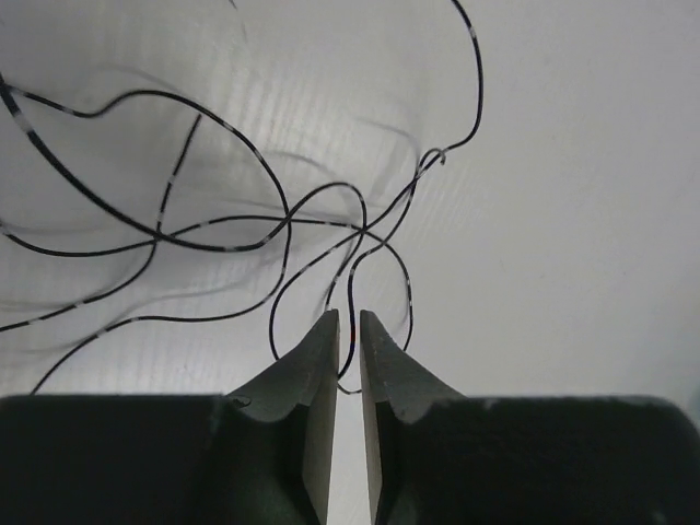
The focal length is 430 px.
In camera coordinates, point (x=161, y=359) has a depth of 0.171 m.
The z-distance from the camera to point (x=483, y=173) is 0.195 m.
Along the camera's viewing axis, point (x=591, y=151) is 0.217 m out.
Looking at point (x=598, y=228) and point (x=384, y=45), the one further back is point (x=598, y=228).
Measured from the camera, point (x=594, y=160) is 0.221 m away.
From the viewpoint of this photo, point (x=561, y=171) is 0.215 m away.
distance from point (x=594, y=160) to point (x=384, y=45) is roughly 0.142 m
